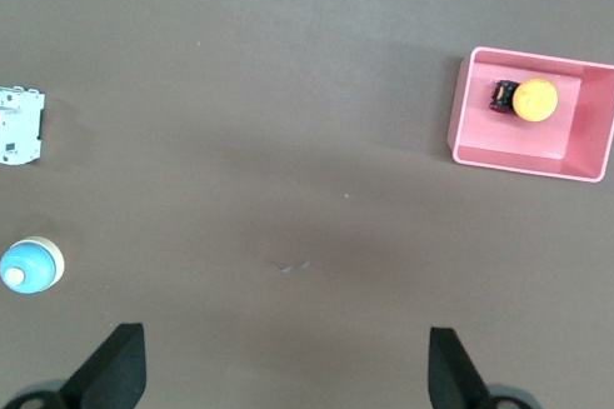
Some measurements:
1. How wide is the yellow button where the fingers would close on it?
about 4 centimeters
